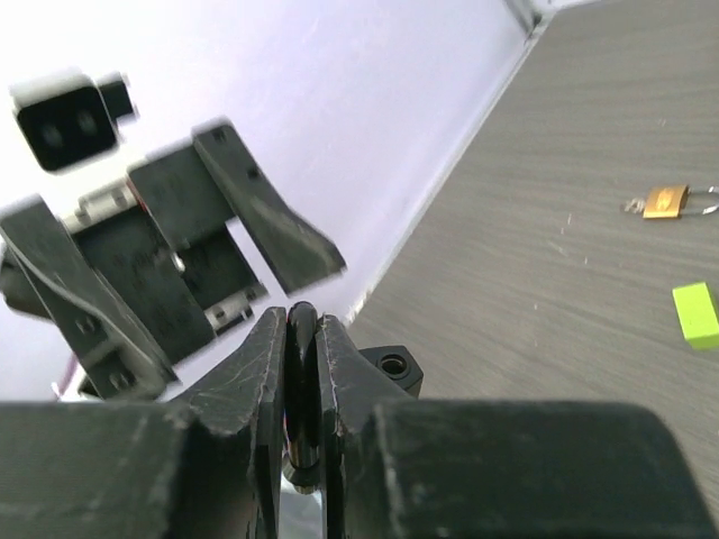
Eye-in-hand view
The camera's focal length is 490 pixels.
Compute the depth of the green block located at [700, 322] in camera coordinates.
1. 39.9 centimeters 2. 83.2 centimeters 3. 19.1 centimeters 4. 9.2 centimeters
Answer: 1
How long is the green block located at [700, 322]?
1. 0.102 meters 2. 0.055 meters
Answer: 2
